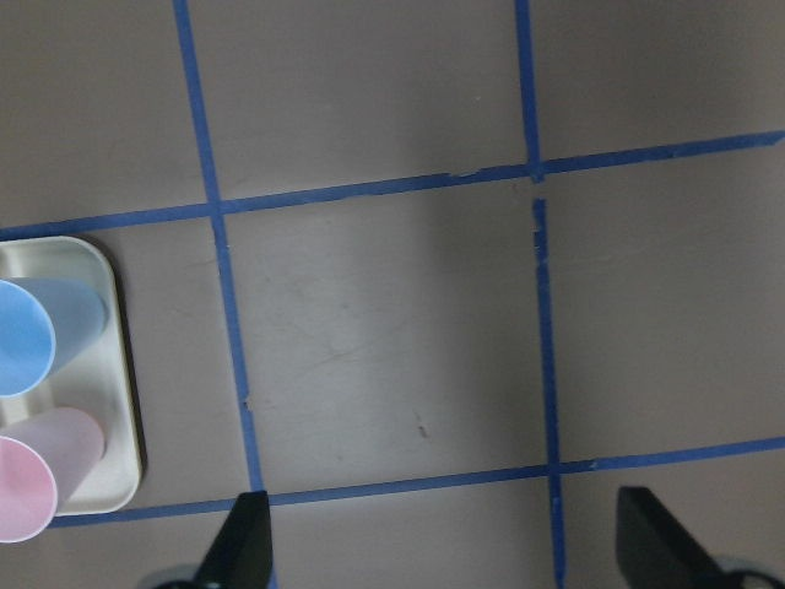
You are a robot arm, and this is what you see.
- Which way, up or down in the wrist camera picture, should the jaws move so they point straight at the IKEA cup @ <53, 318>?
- up
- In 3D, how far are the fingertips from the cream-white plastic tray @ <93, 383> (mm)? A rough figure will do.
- 383 mm
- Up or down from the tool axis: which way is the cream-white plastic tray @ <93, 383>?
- down
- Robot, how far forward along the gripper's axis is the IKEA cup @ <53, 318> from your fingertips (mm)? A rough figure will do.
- 203 mm
